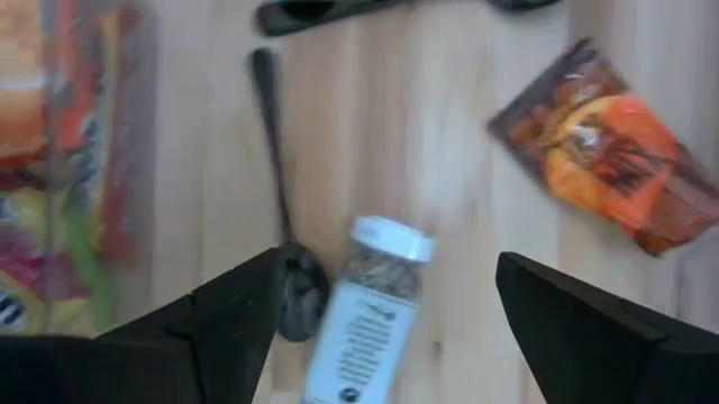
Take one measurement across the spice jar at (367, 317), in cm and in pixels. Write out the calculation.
True size ≈ 4.2 cm
Endpoints: (328, 305), (409, 330)
Size in pixels = sqrt((409 - 328)^2 + (330 - 305)^2) = 85 px
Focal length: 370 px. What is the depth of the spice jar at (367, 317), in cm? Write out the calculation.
Distance from the camera = focal length * true size / size in pixels = 370 * 4.2 / 85 = 18.3 cm
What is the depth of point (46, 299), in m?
0.16
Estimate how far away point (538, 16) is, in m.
0.22
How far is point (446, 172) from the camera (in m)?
0.22
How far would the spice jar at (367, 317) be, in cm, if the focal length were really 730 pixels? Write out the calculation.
Distance from the camera = focal length * true size / size in pixels = 730 * 4.2 / 85 = 36.1 cm
